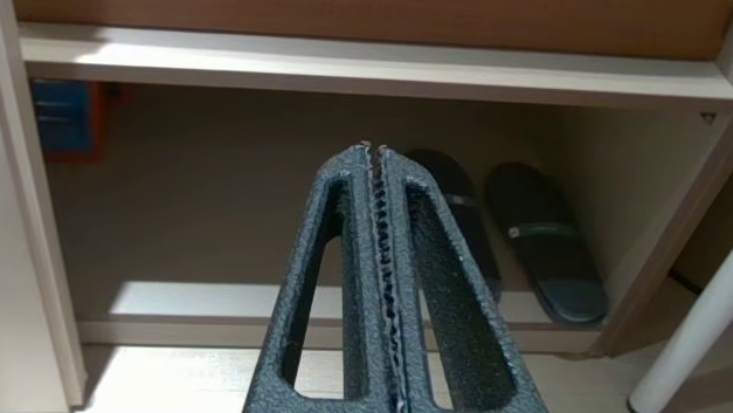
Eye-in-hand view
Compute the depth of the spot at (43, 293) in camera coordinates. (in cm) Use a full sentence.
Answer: The camera is separated from the spot at (43, 293) by 69.9 cm.
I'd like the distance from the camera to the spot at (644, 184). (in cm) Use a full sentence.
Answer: The distance between the lens and the spot at (644, 184) is 90.5 cm.
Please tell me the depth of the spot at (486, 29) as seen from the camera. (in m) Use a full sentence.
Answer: From the lens, the spot at (486, 29) is about 0.726 m away.
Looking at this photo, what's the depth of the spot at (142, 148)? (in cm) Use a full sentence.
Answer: Measured from the camera, the spot at (142, 148) is 108.7 cm away.
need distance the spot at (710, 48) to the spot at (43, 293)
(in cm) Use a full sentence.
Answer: Going straight from the spot at (710, 48) to the spot at (43, 293) covers 69.3 cm.
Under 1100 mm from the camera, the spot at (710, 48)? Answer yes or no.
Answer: Yes
